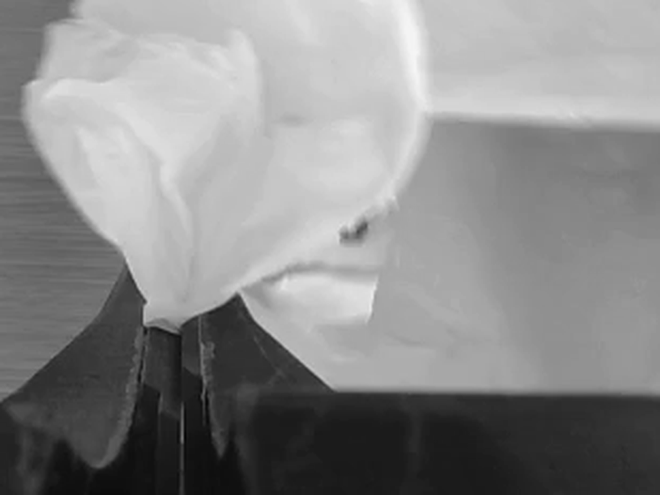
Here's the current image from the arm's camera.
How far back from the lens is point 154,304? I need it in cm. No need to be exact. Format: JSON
{"answer_cm": 11}
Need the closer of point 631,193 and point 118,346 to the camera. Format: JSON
{"answer": "point 118,346"}
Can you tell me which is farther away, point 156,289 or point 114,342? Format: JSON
{"answer": "point 156,289"}
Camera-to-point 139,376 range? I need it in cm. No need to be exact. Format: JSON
{"answer_cm": 9}
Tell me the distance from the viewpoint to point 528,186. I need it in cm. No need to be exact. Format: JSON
{"answer_cm": 40}
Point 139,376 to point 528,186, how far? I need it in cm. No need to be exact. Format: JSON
{"answer_cm": 33}
